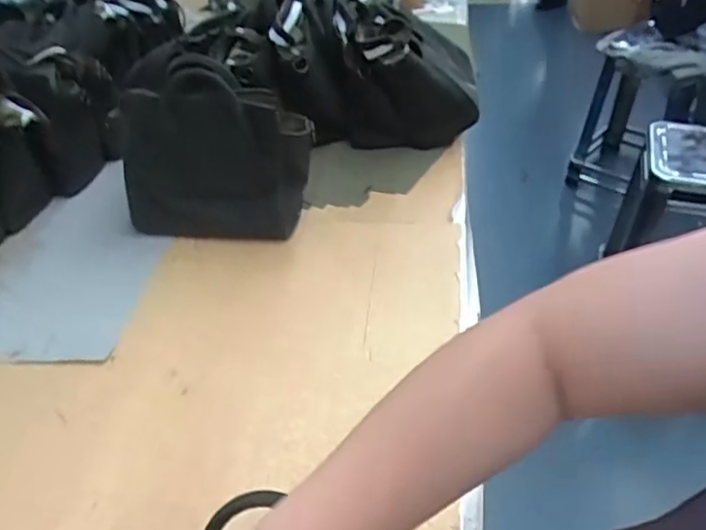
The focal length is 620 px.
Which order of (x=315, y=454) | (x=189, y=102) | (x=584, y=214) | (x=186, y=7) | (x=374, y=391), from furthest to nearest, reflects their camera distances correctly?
(x=584, y=214) > (x=186, y=7) > (x=189, y=102) > (x=374, y=391) > (x=315, y=454)

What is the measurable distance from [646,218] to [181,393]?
1.21m

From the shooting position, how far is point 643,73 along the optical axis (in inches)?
82.36

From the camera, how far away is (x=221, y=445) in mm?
642

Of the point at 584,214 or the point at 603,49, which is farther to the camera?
the point at 584,214

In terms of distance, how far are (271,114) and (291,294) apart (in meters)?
0.23

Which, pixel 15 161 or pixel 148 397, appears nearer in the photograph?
pixel 148 397

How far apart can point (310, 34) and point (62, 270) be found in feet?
1.73

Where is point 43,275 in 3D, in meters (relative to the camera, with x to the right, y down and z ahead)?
(-0.419, 0.014, 0.839)

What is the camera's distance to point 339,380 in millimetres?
701

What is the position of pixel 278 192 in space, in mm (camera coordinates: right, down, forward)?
(-101, -99, 849)

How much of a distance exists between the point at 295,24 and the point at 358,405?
2.005ft

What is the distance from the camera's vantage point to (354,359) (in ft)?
2.37

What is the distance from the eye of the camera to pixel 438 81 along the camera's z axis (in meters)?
0.99

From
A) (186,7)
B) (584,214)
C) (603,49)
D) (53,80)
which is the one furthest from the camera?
(584,214)

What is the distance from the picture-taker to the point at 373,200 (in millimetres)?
968

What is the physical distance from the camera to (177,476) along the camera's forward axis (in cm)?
62.3

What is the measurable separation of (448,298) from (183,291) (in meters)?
0.34

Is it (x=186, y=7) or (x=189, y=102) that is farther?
(x=186, y=7)

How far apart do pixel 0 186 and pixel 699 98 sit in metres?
2.13

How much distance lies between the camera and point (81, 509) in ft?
1.97

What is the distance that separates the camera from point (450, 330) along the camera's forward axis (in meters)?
0.75

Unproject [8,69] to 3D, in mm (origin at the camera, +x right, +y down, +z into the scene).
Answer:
(-493, -279, 886)
